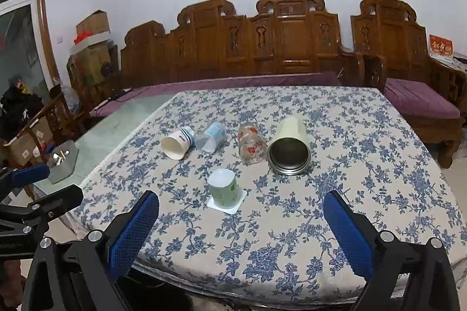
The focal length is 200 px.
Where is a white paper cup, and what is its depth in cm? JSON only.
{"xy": [175, 145], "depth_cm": 50.9}
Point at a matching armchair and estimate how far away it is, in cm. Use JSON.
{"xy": [408, 75], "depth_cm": 113.6}
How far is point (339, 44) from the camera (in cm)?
126.6
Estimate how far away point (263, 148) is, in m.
0.50
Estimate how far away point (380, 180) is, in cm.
35.3
